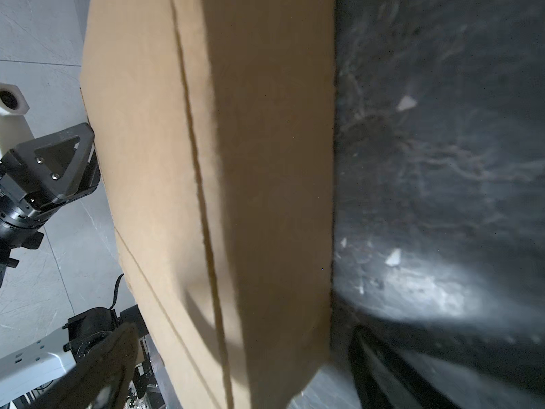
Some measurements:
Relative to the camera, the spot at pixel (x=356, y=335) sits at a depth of 93 mm.
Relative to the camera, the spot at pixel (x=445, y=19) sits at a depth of 61 mm.
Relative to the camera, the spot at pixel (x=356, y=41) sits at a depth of 75 mm.
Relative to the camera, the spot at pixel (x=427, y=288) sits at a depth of 77 mm.
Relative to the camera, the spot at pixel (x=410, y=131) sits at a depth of 71 mm.
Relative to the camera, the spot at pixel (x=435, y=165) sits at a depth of 69 mm.
